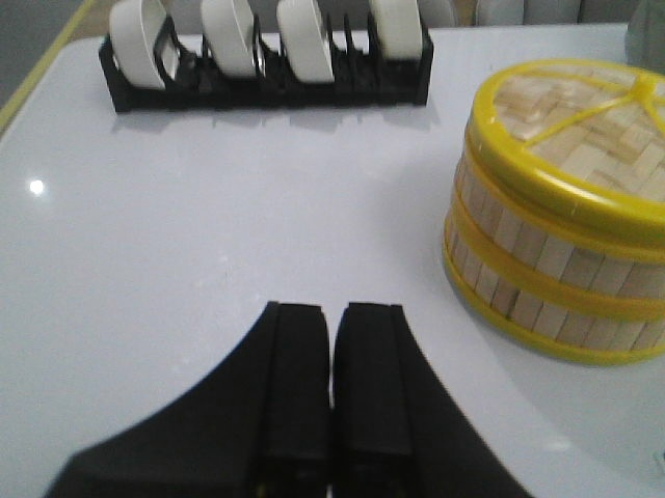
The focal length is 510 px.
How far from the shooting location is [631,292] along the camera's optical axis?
0.346 m

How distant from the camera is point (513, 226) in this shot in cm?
36.3

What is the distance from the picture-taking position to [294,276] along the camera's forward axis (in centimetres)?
46.2

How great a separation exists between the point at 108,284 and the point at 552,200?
0.367m

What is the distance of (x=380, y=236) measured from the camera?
502 mm

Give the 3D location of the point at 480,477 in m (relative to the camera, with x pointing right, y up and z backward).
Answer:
(0.019, -0.033, -0.068)

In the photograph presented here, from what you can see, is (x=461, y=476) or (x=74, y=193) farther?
(x=74, y=193)

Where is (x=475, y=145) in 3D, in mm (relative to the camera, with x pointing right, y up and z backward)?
(106, 60, -383)

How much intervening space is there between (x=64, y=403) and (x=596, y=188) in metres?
0.389

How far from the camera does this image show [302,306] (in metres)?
0.113

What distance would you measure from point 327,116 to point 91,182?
0.955ft

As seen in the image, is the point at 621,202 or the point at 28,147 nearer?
the point at 621,202

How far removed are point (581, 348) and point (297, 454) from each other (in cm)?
37.5

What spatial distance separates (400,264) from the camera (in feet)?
1.556

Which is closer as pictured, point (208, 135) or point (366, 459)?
point (366, 459)

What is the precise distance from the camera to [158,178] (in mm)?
565

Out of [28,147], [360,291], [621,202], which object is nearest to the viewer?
[621,202]

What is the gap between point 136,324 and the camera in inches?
16.56

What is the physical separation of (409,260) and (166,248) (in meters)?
0.230

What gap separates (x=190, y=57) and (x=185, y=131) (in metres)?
0.142

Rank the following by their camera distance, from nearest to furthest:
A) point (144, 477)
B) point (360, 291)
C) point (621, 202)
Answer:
point (144, 477), point (621, 202), point (360, 291)

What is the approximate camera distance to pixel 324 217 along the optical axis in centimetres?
52.2

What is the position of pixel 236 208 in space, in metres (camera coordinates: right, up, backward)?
(-0.101, 0.019, -0.531)
